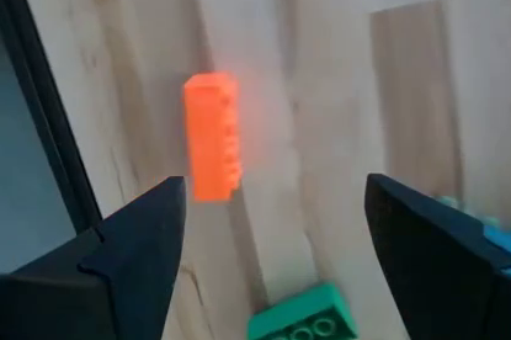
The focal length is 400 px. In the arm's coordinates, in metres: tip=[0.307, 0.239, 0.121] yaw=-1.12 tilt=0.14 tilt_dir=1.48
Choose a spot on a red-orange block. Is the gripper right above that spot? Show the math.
Red-orange block: pixel (213, 134)
Where the gripper would land: (287, 93)
Error right in the image ~ -0.036 m
Error up in the image ~ -0.016 m
Image right, in the arm's axes = (cos(yaw), sin(yaw)) = (cos(-1.12), sin(-1.12)) = (0.436, -0.900)
Image up, in the arm's axes = (-sin(yaw), cos(yaw)) = (0.900, 0.436)
Move = error right * image right + error up * image up = -0.036 * (0.436, -0.900) + (-0.016) * (0.900, 0.436) = (-0.030, 0.025) m
New position = tip + move = (0.307, 0.239) + (-0.030, 0.025) = (0.277, 0.264) m
Length of the move = sqrt((-0.030)**2 + 0.025**2) = 0.039 m
Lined up (within 0.02 m)? 0.039 >= 0.02, so no
